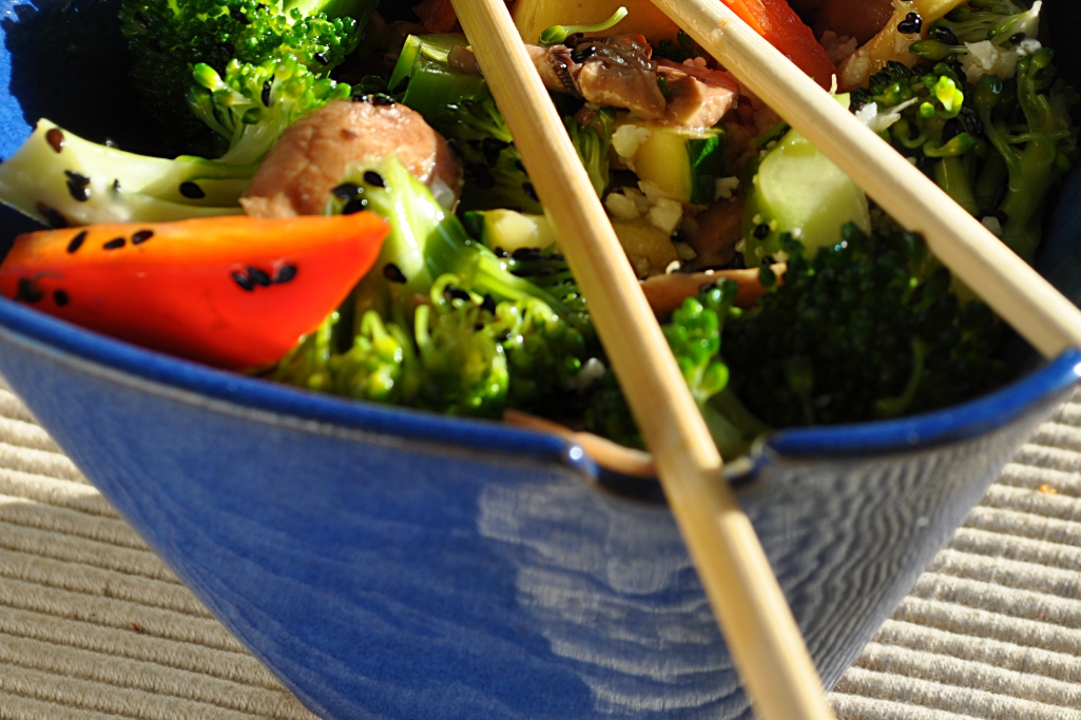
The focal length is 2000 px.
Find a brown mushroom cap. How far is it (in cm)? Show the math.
Position in the image: (345, 154)
Edges: (251, 181), (443, 139)
Apparent size = √((443 - 251)² + (181 - 139)²) = 197 px
True size ≈ 2.4 cm
Depth = focal length · true size / apparent size = 2000 · 2.4 / 197 = 24.4 cm
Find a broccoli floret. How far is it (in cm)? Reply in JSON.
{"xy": [162, 179], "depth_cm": 25.6}
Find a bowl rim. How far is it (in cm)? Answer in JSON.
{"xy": [441, 424], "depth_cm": 19.8}
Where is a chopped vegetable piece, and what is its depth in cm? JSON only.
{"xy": [198, 280], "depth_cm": 22.5}
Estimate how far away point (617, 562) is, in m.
0.210
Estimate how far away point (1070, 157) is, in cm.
26.1
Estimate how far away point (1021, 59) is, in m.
0.269
